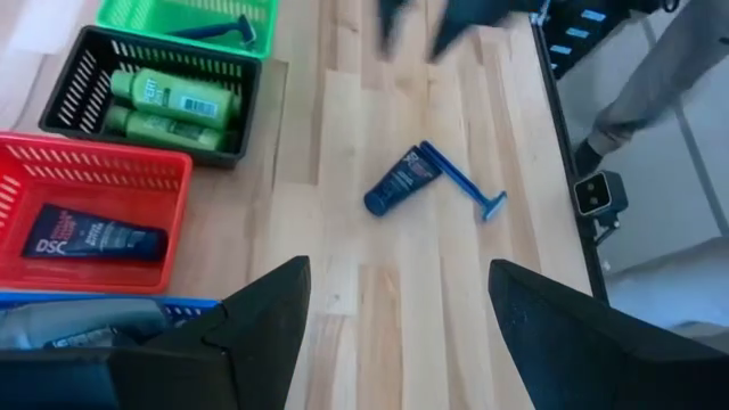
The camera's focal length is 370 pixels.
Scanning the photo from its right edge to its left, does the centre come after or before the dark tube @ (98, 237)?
Before

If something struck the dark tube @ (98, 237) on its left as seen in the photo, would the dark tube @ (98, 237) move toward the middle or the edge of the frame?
The middle

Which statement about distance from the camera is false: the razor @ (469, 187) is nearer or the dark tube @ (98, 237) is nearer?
The razor is nearer

